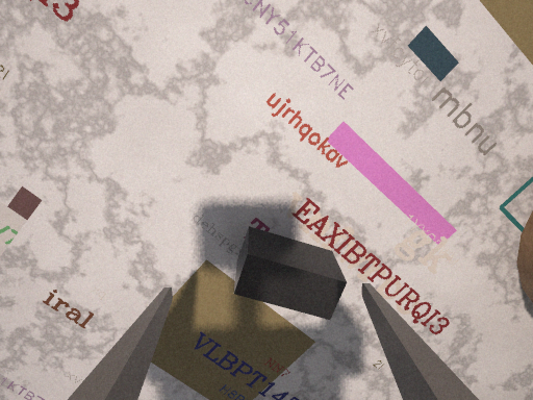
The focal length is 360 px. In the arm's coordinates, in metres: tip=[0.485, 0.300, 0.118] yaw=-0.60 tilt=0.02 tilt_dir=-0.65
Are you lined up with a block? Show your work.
Block: at (288, 274)
Spot straight below the gripper: (262, 218)
Offset right in the image ≈ 0.012 m
Offset up in the image ≈ -0.017 m
Image right, in the arm's axes = (cos(yaw), sin(yaw)) = (cos(-0.60), sin(-0.60)) = (0.825, -0.565)
Image up, in the arm's axes = (-sin(yaw), cos(yaw)) = (0.565, 0.825)
Move = offset right × image right + offset up × image up = 0.012 × (0.825, -0.565) + (-0.017) × (0.565, 0.825) = (0.000, -0.021) m
New position = tip + move = (0.485, 0.300) + (0.000, -0.021) = (0.485, 0.279) m
Distance to move = √(0.000² + (-0.021)²) = 0.021 m
Lined up (within 0.02 m)? 0.021 ≥ 0.02, so no
